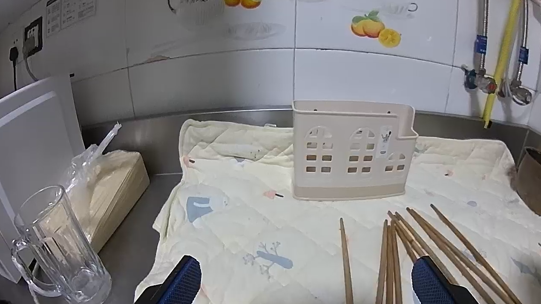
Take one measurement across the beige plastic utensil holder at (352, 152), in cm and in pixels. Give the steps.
True size: about 15.4 cm
Opposite edges: (354, 101), (354, 198)
Apparent size = 198 - 101 = 97 px
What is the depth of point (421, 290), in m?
0.097
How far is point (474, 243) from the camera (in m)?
0.320
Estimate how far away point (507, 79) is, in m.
0.440
